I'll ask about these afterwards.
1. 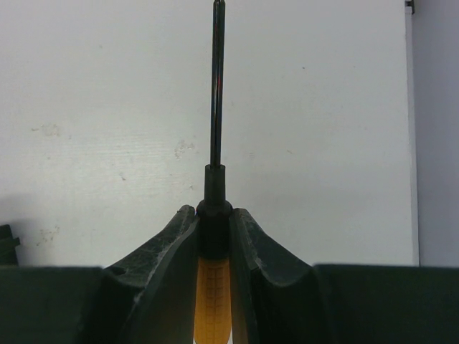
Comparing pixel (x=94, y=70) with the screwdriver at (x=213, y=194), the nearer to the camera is the screwdriver at (x=213, y=194).
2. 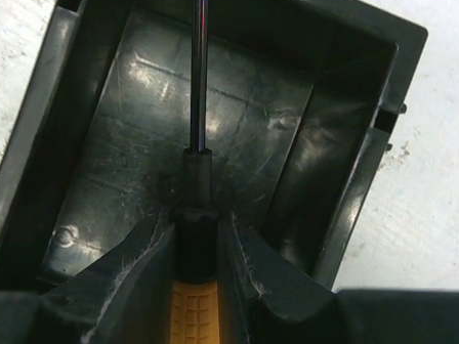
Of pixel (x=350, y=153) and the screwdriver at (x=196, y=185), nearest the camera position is the screwdriver at (x=196, y=185).
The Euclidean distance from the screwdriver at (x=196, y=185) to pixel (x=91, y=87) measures 87 millimetres.
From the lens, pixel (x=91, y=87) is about 190 millimetres away.
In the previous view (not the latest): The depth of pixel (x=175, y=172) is 427 millimetres.
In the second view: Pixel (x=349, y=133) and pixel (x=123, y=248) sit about 102 millimetres from each other.
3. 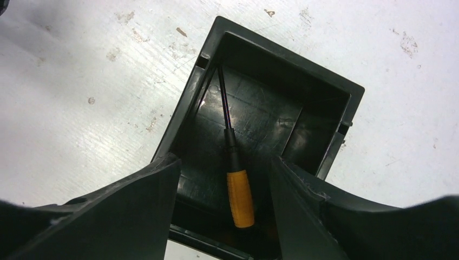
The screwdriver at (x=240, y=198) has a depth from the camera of 218 millimetres.
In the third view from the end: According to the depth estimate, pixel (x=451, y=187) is 436 millimetres from the camera.
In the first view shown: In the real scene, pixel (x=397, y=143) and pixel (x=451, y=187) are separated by 91 millimetres, point to point.
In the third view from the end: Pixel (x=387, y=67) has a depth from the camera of 457 millimetres.
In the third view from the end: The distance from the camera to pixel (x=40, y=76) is 410 millimetres.
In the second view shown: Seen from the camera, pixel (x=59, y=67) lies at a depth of 139 millimetres.
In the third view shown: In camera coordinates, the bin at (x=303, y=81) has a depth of 186 millimetres.
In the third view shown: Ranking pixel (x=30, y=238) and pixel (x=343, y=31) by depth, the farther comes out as pixel (x=343, y=31).
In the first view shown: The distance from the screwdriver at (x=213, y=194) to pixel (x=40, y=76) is 394 millimetres.
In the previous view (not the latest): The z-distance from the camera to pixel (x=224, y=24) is 193 millimetres.
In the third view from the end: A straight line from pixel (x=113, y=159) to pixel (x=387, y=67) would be 413 millimetres long.
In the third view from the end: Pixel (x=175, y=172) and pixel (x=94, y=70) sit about 178 millimetres from each other.
